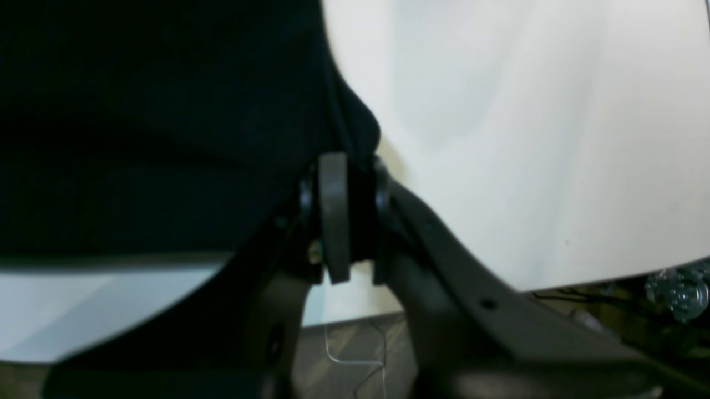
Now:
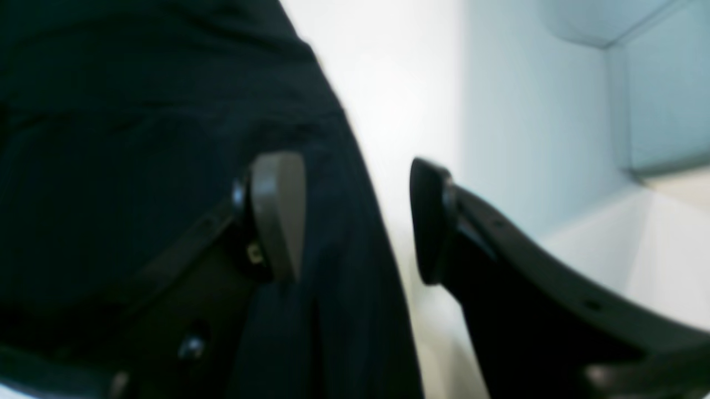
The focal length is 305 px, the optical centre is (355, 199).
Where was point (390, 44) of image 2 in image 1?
out of view
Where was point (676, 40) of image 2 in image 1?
out of view
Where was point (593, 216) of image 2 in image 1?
out of view
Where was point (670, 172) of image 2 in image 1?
out of view
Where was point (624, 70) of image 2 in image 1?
out of view
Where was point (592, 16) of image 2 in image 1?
out of view
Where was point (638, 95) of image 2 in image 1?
out of view
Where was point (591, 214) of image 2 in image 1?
out of view
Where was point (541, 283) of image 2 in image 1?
on the gripper
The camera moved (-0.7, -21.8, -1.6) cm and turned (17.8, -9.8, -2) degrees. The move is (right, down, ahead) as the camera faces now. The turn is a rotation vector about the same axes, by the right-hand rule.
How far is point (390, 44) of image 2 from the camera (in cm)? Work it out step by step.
In image 1: out of view, so can't triangulate
Depth ≈ 20.8 cm
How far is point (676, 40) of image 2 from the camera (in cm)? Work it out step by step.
In image 1: out of view, so can't triangulate
Depth ≈ 19.0 cm
